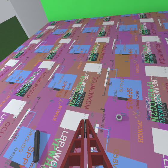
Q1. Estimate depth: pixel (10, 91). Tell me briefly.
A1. The photo places pixel (10, 91) at a depth of 36.1 cm.

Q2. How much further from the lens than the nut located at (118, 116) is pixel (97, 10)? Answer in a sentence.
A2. Compared with the nut located at (118, 116), pixel (97, 10) is farther from the lens by 43.4 cm.

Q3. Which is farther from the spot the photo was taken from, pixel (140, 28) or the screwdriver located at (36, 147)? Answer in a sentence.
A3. Of pixel (140, 28) and the screwdriver located at (36, 147), the more remote from the camera is pixel (140, 28).

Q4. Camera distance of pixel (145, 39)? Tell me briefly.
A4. Pixel (145, 39) has a depth from the camera of 42.9 cm.

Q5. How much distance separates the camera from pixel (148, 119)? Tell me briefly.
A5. Looking through the camera, pixel (148, 119) is about 22.6 cm away.

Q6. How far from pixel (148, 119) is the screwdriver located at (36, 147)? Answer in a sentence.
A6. The straight-line distance between the screwdriver located at (36, 147) and pixel (148, 119) is 24.6 cm.

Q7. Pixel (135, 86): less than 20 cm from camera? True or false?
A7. false

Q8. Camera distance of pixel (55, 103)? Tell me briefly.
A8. Along the camera's viewing axis, pixel (55, 103) is 29.4 cm out.

